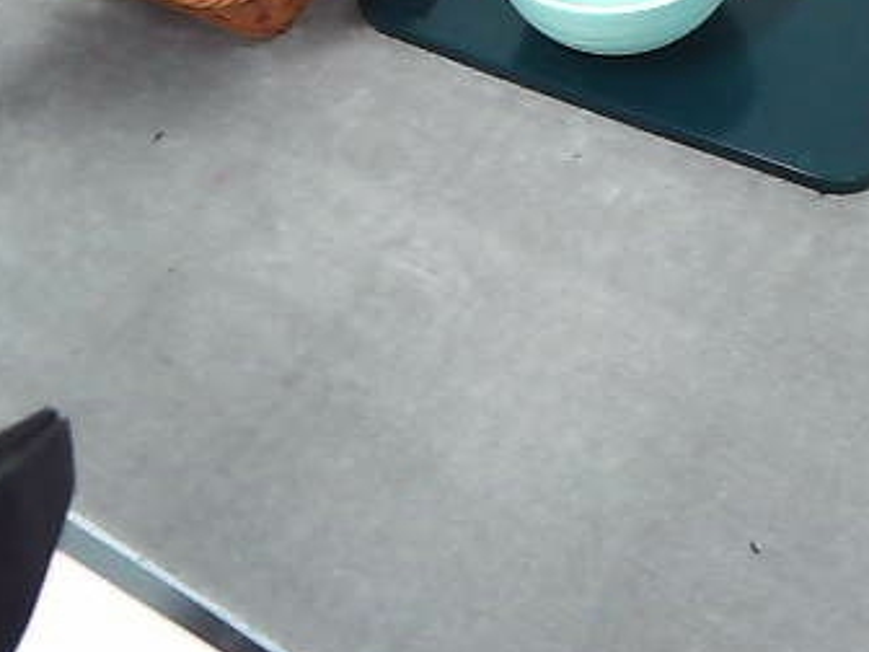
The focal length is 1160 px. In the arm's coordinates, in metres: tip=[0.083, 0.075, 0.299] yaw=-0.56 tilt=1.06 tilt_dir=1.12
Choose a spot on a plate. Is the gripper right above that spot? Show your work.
Plate: pixel (841, 37)
Where the gripper would land: below the image
Offset right in the image ~ 0.100 m
Offset up in the image ~ 0.317 m
Image right, in the arm's axes = (cos(yaw), sin(yaw)) = (cos(-0.56), sin(-0.56)) = (0.847, -0.531)
Image up, in the arm's axes = (-sin(yaw), cos(yaw)) = (0.531, 0.847)
Move = offset right * image right + offset up * image up = 0.100 * (0.847, -0.531) + 0.317 * (0.531, 0.847) = (0.253, 0.215) m
Target = tip + move = (0.083, 0.075) + (0.253, 0.215) = (0.336, 0.290) m
Distance to move = sqrt(0.253**2 + 0.215**2) = 0.332 m
Lined up (within 0.02 m)? 0.332 >= 0.02, so no
